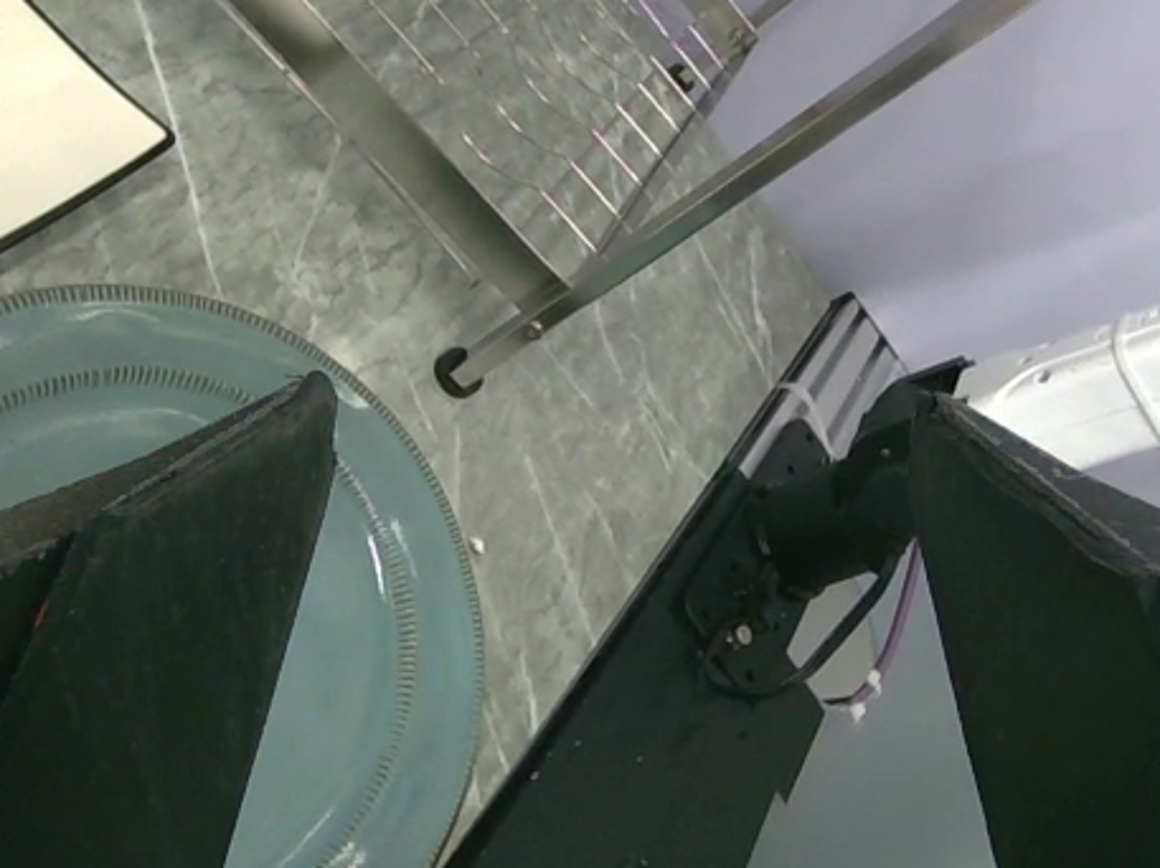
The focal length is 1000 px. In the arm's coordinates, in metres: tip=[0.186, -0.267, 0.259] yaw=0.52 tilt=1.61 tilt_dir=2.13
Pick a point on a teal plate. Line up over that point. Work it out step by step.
Teal plate: at (16, 397)
Going straight down, the gripper lands at: (22, 761)
Gap right in the image: about -0.049 m
Gap up in the image: about 0.083 m
Image right, in the arm's axes = (cos(yaw), sin(yaw)) = (cos(0.52), sin(0.52)) = (0.868, 0.497)
Image up, in the arm's axes = (-sin(yaw), cos(yaw)) = (-0.497, 0.868)
Move = gap right * image right + gap up * image up = -0.049 * (0.868, 0.497) + 0.083 * (-0.497, 0.868) = (-0.084, 0.048) m
Goal = tip + move = (0.186, -0.267) + (-0.084, 0.048) = (0.102, -0.219) m
Distance to move = sqrt((-0.084)^2 + 0.048^2) = 0.097 m
Lined up before moving (within 0.02 m)? 0.097 >= 0.02, so no
